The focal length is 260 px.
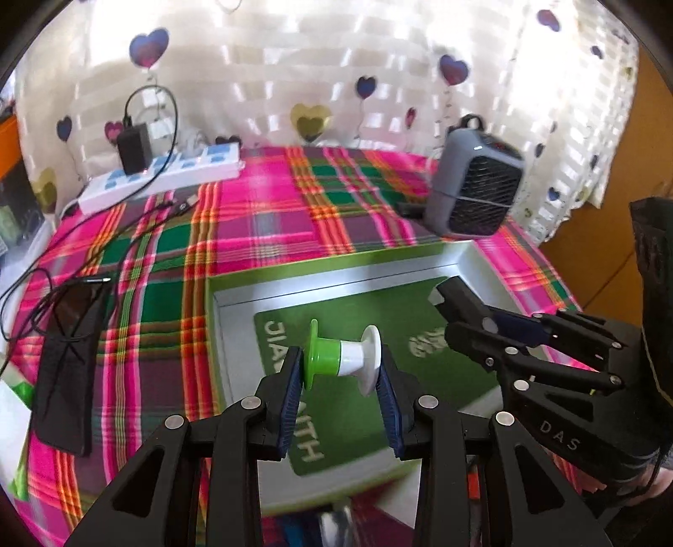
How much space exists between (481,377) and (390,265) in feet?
0.405

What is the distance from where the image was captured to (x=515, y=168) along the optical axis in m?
0.212

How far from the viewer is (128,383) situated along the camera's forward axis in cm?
13.0

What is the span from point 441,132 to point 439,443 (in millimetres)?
557

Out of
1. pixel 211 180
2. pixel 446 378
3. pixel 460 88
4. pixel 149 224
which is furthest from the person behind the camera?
pixel 460 88

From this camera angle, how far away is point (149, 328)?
0.522 ft

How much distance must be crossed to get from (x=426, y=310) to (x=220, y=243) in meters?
0.196

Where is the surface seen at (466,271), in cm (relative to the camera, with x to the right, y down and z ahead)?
(13.7, -1.5, 24.8)

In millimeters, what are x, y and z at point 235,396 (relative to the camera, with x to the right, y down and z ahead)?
(-63, 69, 144)

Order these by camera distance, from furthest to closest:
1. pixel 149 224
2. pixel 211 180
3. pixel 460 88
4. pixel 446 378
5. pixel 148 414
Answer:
1. pixel 460 88
2. pixel 211 180
3. pixel 149 224
4. pixel 446 378
5. pixel 148 414

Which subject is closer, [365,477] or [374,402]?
[365,477]

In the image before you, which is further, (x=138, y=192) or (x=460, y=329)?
(x=138, y=192)

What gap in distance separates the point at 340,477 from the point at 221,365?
100 mm

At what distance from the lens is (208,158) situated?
0.288 meters

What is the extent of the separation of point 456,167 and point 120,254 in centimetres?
35.1

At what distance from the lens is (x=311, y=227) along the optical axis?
258mm

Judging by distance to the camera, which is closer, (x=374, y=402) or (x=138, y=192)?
(x=374, y=402)

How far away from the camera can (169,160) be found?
27.9 centimetres

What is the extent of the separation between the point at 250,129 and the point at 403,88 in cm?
27.5

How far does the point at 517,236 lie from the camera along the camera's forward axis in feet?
1.123

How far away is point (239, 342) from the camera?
0.555 ft

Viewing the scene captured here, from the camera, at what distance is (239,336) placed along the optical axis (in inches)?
6.75

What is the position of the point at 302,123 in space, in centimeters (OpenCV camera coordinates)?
(-5.5, -27.0, 36.8)
